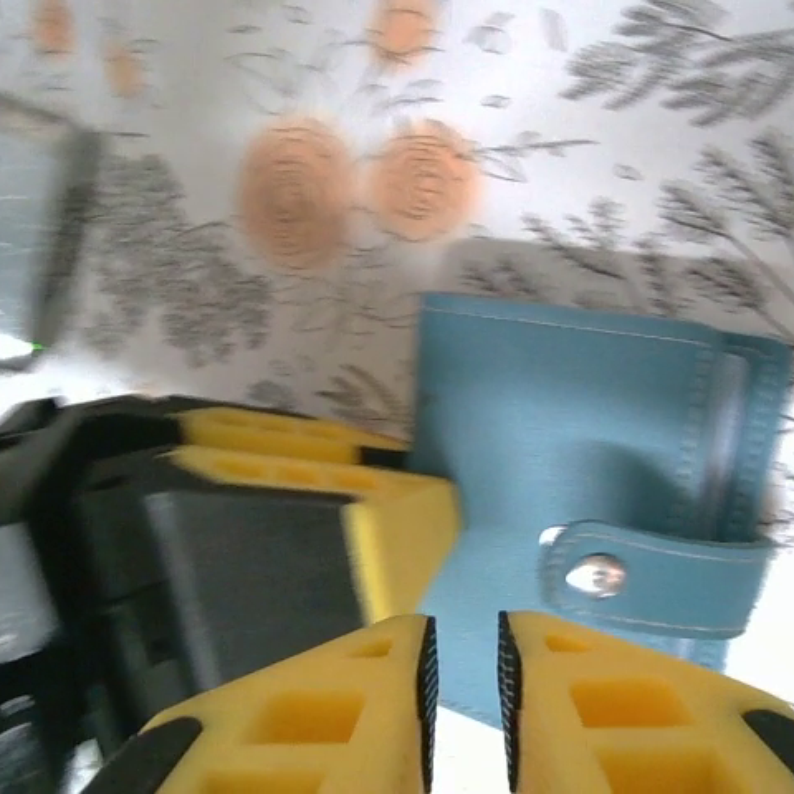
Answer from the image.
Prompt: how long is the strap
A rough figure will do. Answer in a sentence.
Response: It's about 5 cm long.

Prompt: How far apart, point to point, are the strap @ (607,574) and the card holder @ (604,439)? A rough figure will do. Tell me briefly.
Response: Best guess: 3 cm.

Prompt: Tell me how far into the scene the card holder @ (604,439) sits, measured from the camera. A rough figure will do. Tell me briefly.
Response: 14 cm or so.

